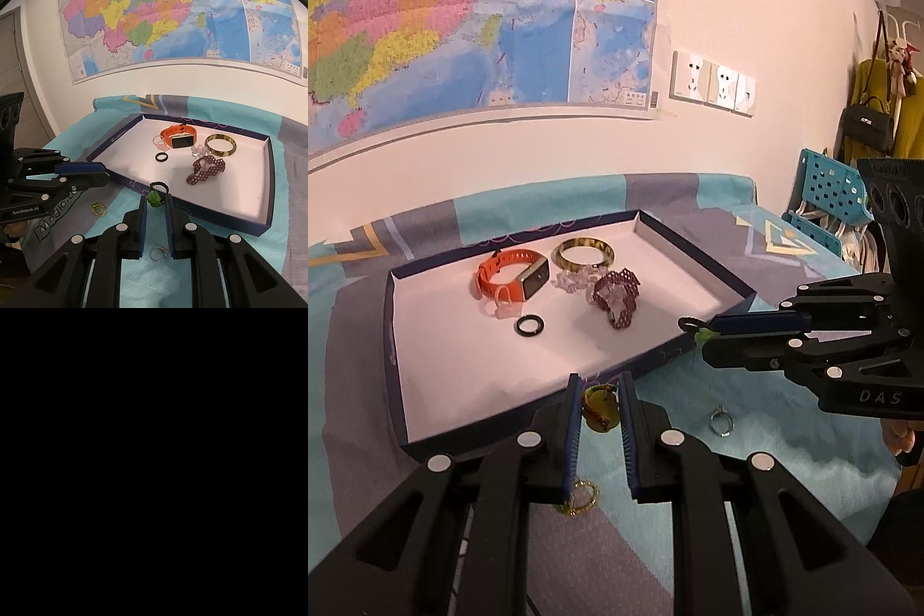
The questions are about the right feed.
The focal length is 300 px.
Can you tell how far the surface at column 661, row 537 is from the camera? Reply in plain English.
=> Approximately 12.7 centimeters.
Quick one: depth of the yellow pendant at column 599, row 416? Reply in plain English.
=> Looks like 12.0 centimeters.
Estimate the camera's range to the surface at column 764, row 283. Reply in plain English.
=> Its depth is about 32.5 centimeters.
From the camera, how far is the surface at column 628, row 291? Reply in plain English.
=> I'd say 26.1 centimeters.
Who is nearer to the camera, the surface at column 466, row 383 or the surface at column 647, row 74? Reply in plain English.
=> I'd say the surface at column 466, row 383.
